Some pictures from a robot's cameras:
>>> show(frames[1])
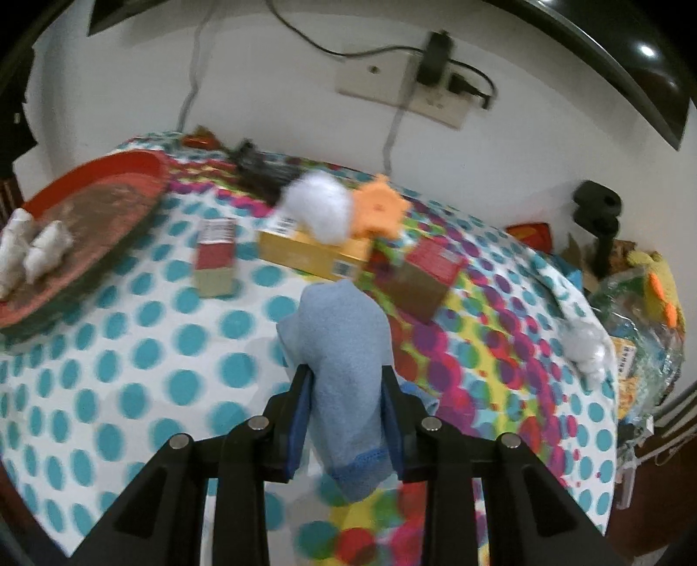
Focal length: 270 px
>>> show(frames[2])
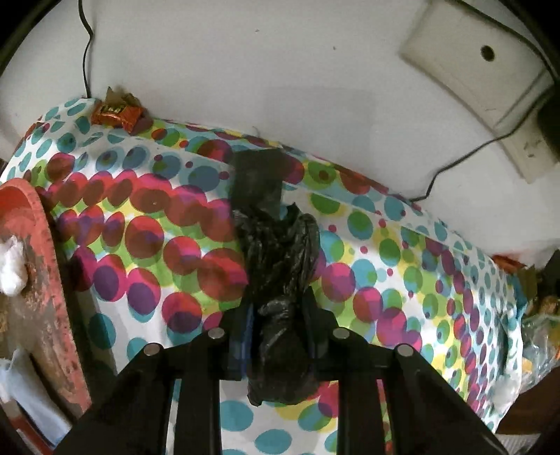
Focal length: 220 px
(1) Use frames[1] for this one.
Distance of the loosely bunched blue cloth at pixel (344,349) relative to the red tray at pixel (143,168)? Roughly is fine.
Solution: About 16 inches
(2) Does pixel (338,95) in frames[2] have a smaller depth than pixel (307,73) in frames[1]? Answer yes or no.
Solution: Yes
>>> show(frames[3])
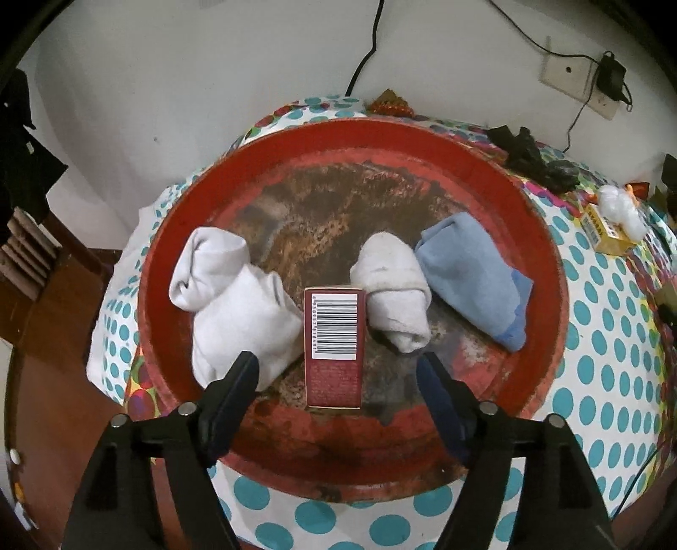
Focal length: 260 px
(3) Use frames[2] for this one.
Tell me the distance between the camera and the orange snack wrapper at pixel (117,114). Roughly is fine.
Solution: About 5 inches
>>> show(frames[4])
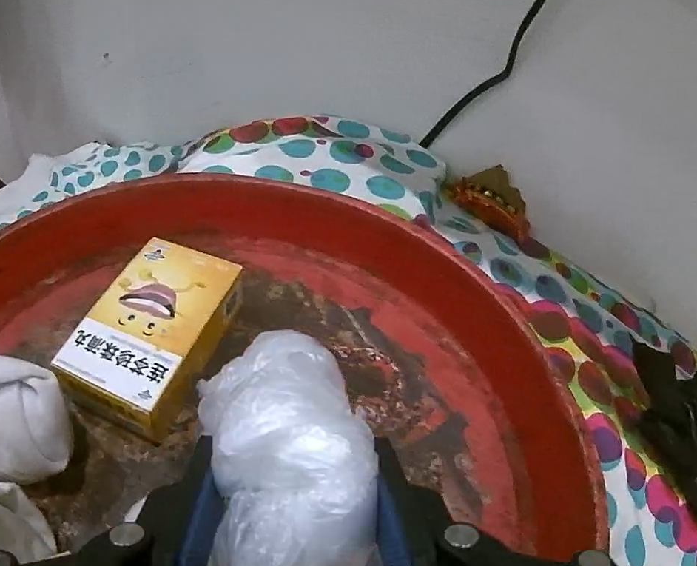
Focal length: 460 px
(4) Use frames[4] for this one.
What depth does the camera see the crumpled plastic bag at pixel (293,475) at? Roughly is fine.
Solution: About 4 inches
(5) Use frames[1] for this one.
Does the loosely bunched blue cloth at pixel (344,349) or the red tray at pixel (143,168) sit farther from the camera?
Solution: The red tray
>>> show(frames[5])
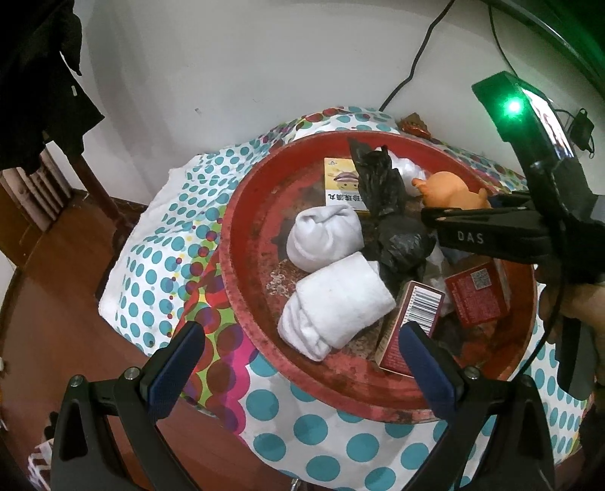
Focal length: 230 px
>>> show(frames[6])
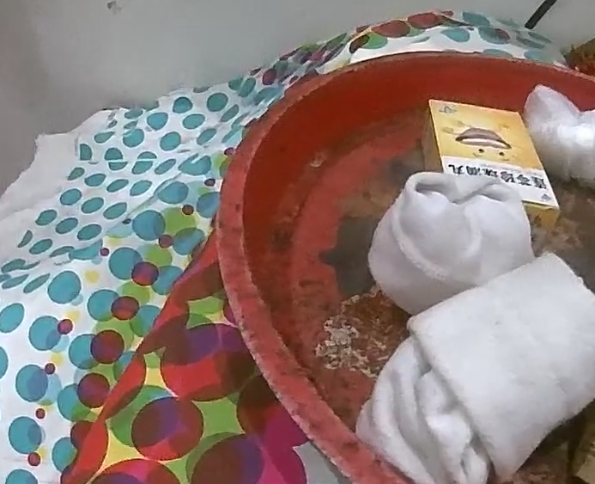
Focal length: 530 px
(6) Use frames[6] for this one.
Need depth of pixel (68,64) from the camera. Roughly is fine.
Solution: About 25 inches
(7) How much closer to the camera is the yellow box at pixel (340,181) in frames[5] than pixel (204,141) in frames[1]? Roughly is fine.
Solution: 5 inches
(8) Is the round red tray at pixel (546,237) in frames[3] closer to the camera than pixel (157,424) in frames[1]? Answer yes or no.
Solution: No
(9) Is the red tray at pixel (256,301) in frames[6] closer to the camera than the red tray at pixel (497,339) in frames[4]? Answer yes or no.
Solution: Yes
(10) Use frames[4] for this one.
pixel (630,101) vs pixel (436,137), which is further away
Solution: Pixel (436,137)
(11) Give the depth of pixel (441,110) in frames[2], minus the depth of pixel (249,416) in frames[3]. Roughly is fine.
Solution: -2 inches
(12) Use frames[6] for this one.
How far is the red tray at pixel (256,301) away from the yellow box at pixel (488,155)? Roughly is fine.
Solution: About 5 inches
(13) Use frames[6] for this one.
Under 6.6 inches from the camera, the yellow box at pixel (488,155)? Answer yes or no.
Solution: No
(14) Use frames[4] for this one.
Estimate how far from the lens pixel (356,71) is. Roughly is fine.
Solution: About 13 inches
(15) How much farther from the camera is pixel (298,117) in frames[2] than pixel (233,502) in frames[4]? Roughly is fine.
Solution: 2 inches
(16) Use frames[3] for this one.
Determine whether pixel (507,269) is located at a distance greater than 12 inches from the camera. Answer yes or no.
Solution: No
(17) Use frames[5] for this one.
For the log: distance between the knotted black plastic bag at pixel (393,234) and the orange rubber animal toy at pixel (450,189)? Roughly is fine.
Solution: About 3 inches
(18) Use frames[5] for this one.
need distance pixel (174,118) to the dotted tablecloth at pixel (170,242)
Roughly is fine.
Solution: About 17 inches
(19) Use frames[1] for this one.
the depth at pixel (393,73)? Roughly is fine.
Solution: About 9 inches
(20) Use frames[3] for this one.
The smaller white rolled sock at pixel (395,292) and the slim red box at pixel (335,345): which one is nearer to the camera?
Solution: The slim red box
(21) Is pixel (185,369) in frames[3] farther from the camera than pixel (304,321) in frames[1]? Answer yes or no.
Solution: Yes
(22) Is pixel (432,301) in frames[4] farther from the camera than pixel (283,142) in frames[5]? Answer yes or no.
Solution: No
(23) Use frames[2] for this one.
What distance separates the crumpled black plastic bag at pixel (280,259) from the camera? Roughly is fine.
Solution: About 4 inches
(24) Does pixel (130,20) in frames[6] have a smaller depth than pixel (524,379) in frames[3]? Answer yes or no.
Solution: No
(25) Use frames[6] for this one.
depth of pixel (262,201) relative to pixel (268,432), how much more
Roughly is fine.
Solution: About 2 inches
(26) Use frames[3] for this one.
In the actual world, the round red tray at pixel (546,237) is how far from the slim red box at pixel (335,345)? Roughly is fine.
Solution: About 7 inches
